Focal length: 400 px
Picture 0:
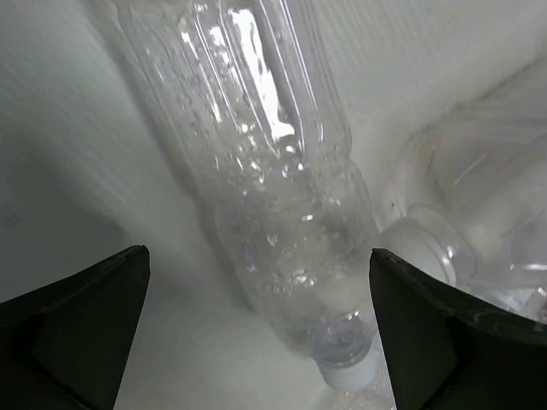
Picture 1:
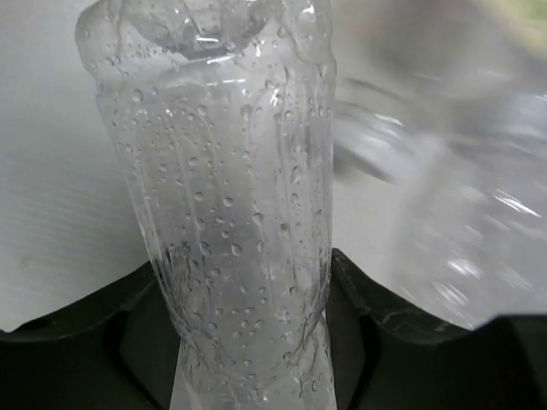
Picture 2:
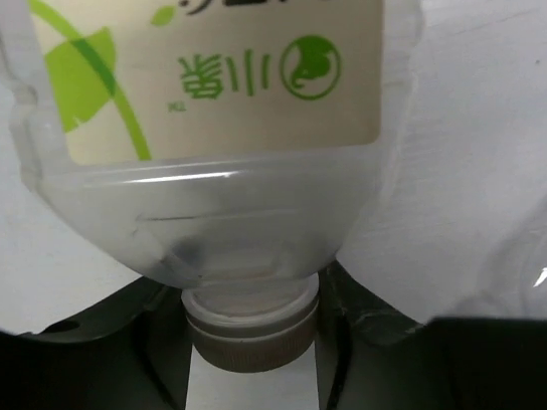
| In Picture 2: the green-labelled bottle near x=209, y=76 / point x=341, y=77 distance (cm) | 2.2 |
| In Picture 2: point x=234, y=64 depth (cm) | 6.4 |
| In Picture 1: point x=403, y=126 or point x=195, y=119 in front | point x=195, y=119 |
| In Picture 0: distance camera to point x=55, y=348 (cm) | 8.7 |
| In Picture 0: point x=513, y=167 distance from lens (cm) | 16.1 |
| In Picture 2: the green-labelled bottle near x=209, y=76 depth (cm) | 6.5 |
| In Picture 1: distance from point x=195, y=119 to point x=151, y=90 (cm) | 1.3 |
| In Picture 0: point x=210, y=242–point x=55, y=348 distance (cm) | 10.5 |
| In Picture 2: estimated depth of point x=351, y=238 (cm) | 15.3 |
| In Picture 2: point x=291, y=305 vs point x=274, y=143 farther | point x=291, y=305 |
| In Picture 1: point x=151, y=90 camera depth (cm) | 9.8 |
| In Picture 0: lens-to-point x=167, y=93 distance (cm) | 16.2 |
